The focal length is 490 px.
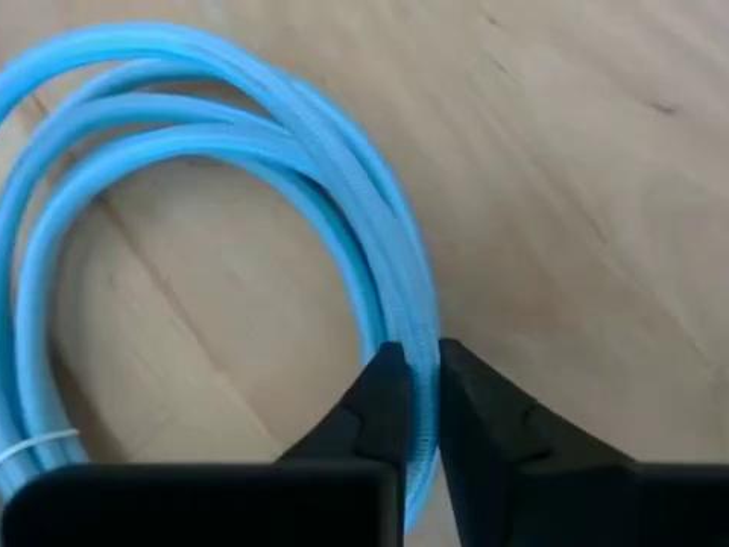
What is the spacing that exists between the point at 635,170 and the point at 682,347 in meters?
0.033

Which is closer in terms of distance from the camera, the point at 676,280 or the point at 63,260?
the point at 676,280

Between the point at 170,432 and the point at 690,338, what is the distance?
0.106 metres

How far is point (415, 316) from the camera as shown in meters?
0.092

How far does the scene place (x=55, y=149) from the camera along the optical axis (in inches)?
4.09

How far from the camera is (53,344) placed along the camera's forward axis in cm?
11.4

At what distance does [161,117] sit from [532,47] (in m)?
0.073

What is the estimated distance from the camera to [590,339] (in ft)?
0.300

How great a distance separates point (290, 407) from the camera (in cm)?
10.2

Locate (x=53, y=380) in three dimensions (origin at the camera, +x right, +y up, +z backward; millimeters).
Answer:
(-72, -25, -114)

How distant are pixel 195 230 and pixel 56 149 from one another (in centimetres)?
3.4

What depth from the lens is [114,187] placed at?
0.351 feet

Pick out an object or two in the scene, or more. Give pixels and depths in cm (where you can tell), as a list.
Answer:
- white tie (35, 447)
- blue coil (406, 325): 9.2 cm

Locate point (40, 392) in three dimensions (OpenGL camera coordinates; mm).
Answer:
(-72, -27, -110)

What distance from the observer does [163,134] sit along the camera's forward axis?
9.8cm

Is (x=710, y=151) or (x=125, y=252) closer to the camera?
(x=710, y=151)

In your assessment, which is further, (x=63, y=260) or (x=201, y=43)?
(x=63, y=260)

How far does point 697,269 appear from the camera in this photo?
0.085 meters
